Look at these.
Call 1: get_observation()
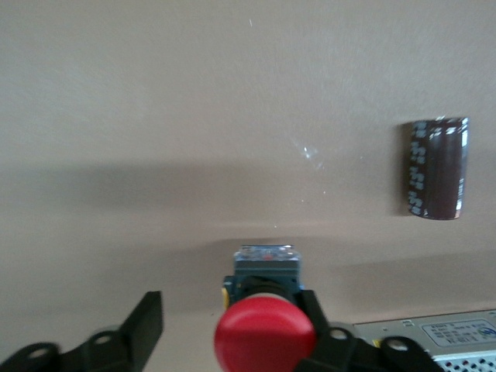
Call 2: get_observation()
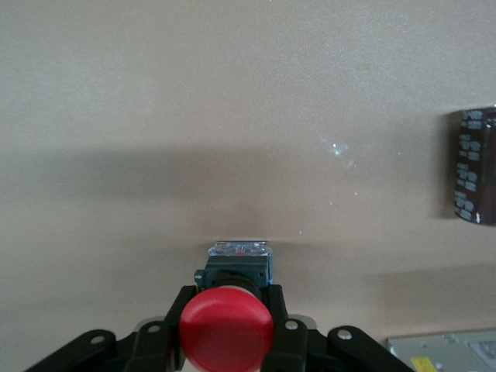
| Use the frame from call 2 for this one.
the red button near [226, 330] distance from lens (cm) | 12.0 |
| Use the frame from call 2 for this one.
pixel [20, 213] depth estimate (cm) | 18.7 |
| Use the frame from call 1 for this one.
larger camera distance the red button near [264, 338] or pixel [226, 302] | pixel [226, 302] |
